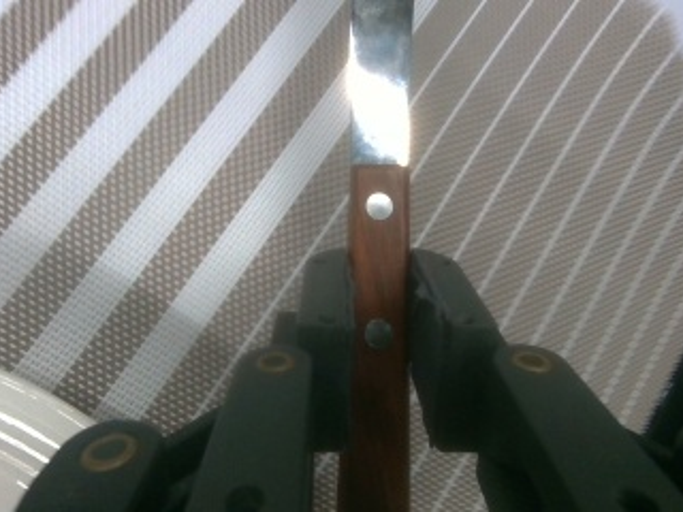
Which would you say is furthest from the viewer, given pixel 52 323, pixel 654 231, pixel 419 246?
pixel 654 231

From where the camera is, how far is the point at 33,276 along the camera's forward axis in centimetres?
12.4

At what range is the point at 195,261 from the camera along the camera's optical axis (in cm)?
13.5

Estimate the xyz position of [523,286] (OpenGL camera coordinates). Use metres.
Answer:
(0.063, -0.011, -0.160)

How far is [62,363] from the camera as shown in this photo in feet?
0.41

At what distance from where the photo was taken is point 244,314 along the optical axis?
0.14 metres

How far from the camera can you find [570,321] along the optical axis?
16.4 cm

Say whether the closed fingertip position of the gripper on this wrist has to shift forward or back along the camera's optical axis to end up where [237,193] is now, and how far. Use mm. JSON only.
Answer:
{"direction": "forward", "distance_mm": 26}

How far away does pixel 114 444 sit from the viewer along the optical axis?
2.23 inches

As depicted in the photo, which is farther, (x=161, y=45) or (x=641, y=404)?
(x=641, y=404)

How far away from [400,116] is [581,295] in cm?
11.3

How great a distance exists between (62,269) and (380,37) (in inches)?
4.05

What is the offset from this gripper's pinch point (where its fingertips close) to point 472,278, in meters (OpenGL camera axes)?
(0.036, -0.001, -0.043)

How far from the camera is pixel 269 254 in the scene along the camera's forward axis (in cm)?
14.0

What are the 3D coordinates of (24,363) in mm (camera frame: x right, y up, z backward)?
(-85, -29, -122)

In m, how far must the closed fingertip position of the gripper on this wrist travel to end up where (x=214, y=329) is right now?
0.05

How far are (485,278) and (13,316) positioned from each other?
0.14 metres

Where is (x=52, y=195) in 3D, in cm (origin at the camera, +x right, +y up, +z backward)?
(-8.0, 1.7, -12.6)

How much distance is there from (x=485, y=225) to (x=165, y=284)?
0.341ft

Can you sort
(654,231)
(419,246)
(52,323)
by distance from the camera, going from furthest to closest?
(654,231)
(419,246)
(52,323)

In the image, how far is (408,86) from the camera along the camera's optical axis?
0.09 m

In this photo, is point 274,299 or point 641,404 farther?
point 641,404

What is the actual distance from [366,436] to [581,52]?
0.16 meters

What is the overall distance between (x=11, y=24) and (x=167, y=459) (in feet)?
0.43

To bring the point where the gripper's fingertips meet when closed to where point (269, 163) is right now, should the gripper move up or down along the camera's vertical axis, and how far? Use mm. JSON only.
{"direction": "up", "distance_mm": 35}

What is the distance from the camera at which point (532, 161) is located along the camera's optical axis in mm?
162
